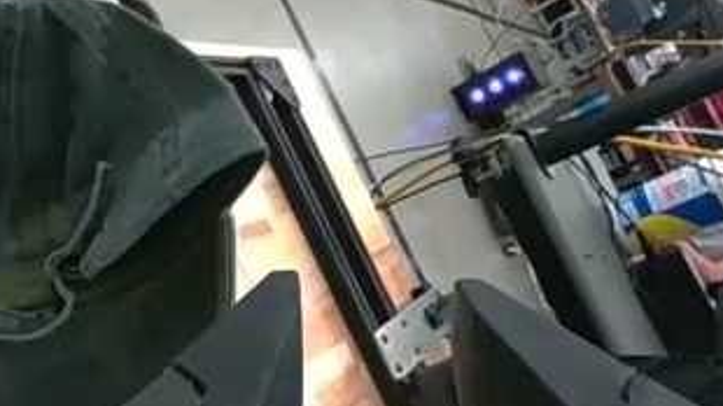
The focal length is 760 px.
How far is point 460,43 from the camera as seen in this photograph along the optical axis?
442.2cm

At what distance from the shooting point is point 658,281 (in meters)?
1.147

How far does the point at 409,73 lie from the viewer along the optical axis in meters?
3.481

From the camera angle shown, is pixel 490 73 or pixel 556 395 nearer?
pixel 556 395

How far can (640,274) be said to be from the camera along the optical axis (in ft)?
3.826

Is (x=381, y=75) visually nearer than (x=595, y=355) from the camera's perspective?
No

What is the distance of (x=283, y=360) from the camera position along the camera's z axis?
7.9cm

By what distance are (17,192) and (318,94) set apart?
20.96 inches

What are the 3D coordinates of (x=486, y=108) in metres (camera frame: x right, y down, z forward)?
(0.628, -0.485, 3.884)

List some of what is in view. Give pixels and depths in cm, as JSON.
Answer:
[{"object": "green cap", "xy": [33, 150], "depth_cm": 33.5}]

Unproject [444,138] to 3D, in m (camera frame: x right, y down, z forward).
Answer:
(0.374, -0.299, 3.512)

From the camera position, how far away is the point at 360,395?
2.259ft

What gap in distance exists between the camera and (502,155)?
3.215 feet

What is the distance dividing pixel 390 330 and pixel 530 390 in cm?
66.3

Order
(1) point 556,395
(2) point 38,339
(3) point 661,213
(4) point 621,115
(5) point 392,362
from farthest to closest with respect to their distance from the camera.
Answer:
(3) point 661,213 > (4) point 621,115 > (5) point 392,362 > (2) point 38,339 > (1) point 556,395

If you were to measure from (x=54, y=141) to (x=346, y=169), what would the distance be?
0.507 m

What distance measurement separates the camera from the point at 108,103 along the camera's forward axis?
33.1 cm

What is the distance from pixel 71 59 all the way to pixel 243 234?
0.335 meters
